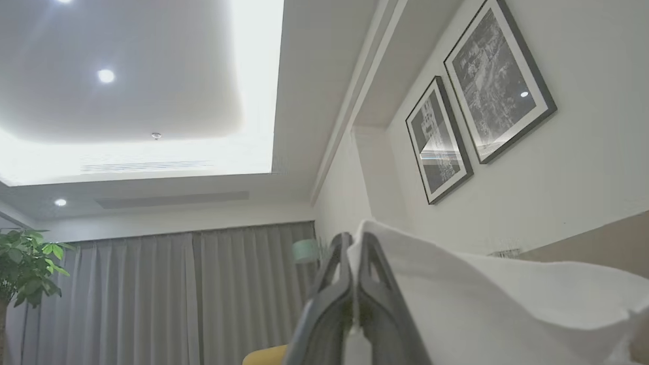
[INFO] camera depth of pixel (225, 262): 374 centimeters
[INFO] pixel (91, 358) depth from viewpoint: 307 centimeters
[INFO] pixel (225, 262) / pixel (377, 21) distance: 298 centimeters
[INFO] pixel (40, 279) to pixel (108, 334) dist: 94 centimeters
[INFO] line length pixel (169, 279) to pixel (91, 358): 100 centimeters
[INFO] nearest to cam (pixel (169, 279)|pixel (40, 279)): pixel (40, 279)
[INFO] pixel (108, 334) distance from viewpoint: 319 centimeters
